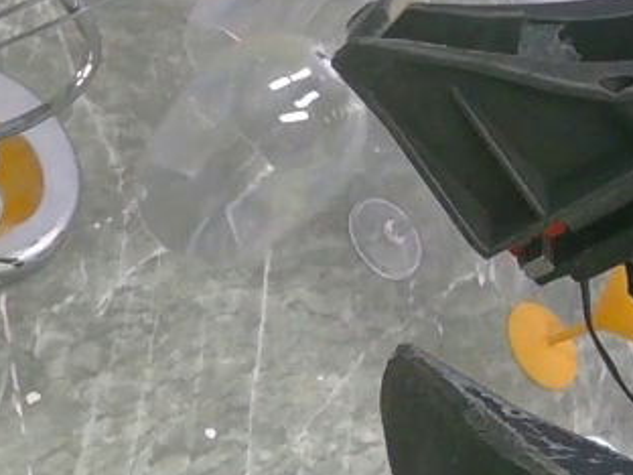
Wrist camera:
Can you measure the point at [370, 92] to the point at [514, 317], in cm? The Euclidean distance from the point at [370, 92] to the point at [514, 317] measures 49.1 cm.
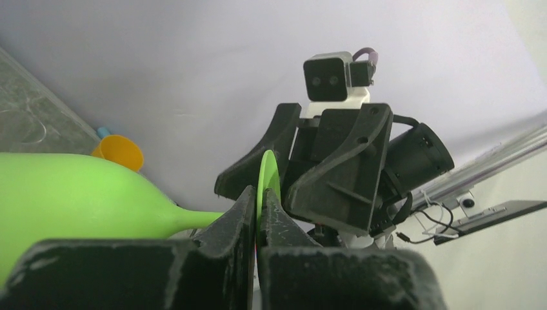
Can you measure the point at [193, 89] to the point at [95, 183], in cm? The Euclidean distance from the point at [193, 89] to the point at [95, 183] measures 55.4 cm.
